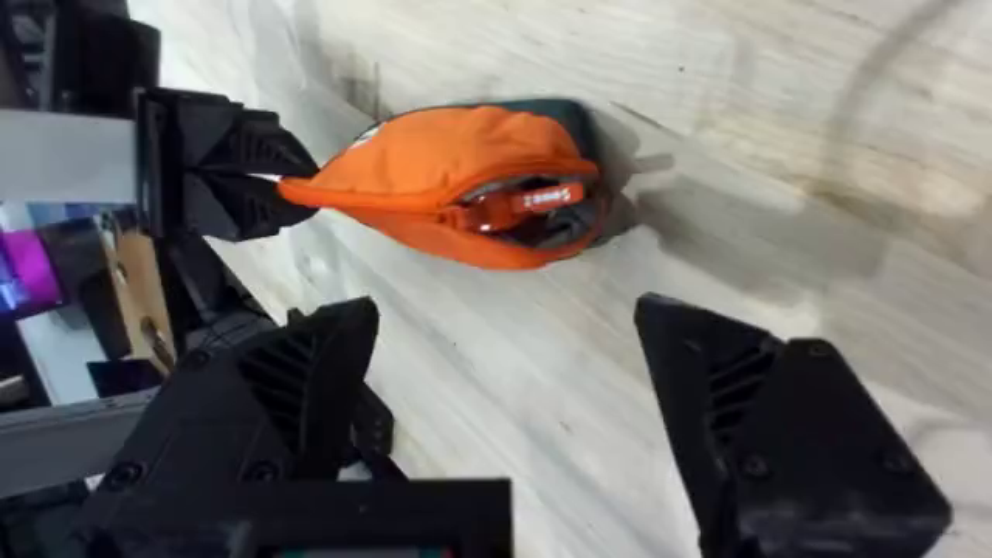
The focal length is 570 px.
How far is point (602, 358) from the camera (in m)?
0.34
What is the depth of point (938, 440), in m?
0.22
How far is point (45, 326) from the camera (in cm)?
281.3
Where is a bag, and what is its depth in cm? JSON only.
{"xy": [470, 179], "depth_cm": 24.0}
